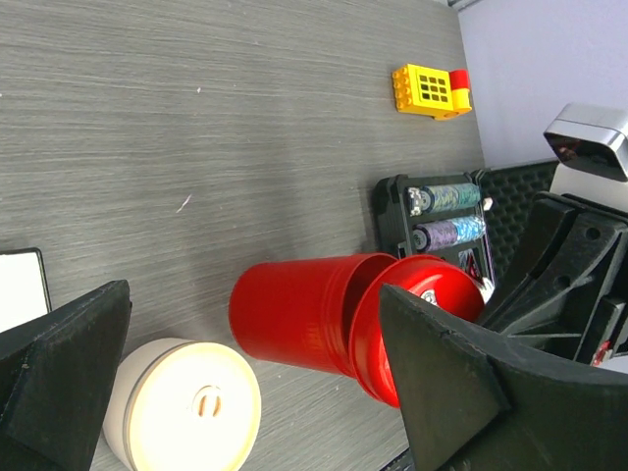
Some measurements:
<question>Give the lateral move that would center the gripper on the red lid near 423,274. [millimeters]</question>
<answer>right by 110 mm</answer>
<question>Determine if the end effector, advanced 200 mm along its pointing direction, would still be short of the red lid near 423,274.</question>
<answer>no</answer>
